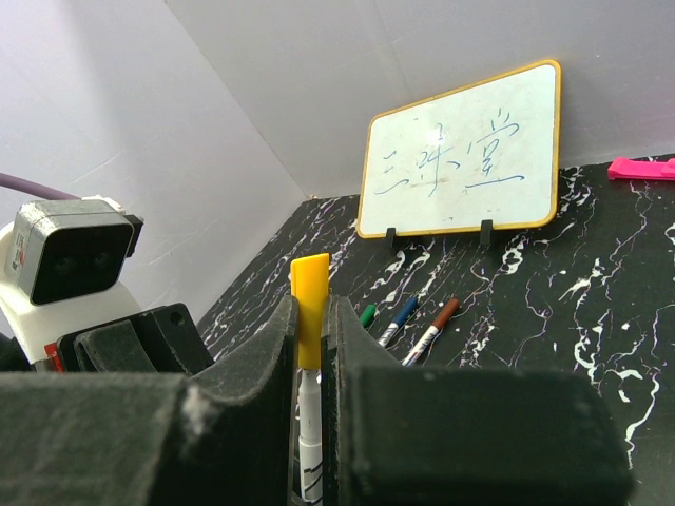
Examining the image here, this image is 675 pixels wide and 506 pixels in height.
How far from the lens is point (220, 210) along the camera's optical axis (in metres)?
0.875

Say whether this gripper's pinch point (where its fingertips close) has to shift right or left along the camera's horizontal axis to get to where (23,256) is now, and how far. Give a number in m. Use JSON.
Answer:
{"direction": "left", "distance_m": 0.124}

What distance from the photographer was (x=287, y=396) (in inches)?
3.87

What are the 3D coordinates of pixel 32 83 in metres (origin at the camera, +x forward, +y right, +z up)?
(0.657, -0.490, 0.277)

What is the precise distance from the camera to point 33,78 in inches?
25.91

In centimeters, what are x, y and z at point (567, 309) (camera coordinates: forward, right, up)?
(39.9, 22.3, -5.1)

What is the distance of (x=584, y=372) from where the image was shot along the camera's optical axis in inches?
13.67

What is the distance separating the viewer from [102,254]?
192 millimetres

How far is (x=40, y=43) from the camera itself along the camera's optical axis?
66.3 centimetres

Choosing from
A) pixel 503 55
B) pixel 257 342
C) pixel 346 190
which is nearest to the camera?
pixel 257 342

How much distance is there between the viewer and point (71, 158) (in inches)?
27.32

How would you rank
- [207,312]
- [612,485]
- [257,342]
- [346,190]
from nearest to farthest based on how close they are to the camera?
[612,485]
[257,342]
[207,312]
[346,190]

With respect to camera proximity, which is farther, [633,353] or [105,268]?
[633,353]

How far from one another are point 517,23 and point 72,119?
2.287ft

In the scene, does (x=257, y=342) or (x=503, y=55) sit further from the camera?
(x=503, y=55)

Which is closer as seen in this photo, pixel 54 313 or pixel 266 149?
pixel 54 313

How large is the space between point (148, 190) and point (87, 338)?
0.679 meters

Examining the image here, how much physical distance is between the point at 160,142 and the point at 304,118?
0.280 m

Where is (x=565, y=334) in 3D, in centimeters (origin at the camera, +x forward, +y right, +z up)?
(38.1, 21.1, -7.2)

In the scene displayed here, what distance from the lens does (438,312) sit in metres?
0.490

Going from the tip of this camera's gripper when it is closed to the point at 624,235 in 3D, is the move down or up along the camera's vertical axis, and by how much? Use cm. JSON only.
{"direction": "up", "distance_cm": 3.9}

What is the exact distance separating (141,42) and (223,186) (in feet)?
0.982

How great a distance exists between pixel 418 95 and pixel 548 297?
38.1cm

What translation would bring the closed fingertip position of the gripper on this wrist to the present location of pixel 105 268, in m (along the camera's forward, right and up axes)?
(0.048, -0.103, 0.011)

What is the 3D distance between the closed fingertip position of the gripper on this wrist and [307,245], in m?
0.661

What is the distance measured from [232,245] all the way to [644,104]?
73.4 cm

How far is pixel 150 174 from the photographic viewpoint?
0.780 metres
